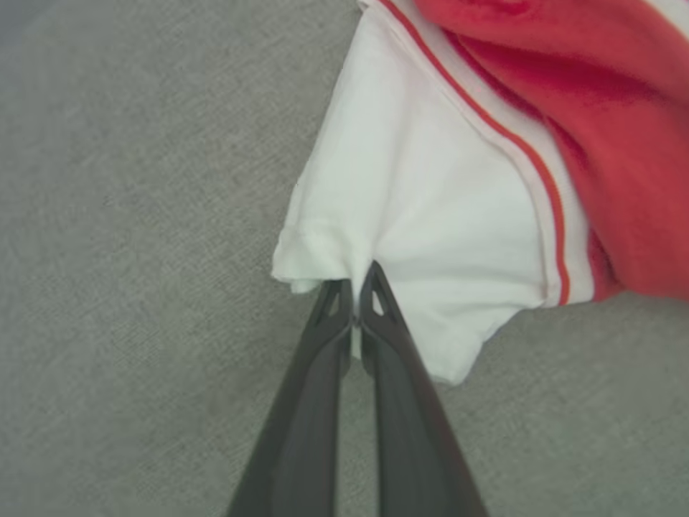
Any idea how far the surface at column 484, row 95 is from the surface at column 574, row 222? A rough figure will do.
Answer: ~6cm.
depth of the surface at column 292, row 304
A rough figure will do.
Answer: ~13cm.
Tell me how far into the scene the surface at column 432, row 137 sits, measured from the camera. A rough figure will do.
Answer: ~12cm.
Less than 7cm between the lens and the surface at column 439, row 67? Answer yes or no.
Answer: No.
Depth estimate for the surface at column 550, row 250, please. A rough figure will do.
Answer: ~12cm.
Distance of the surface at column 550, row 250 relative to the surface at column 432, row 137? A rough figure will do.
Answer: ~6cm.
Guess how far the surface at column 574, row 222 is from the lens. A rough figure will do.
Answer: ~12cm.
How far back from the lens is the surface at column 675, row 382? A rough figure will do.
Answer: ~13cm.
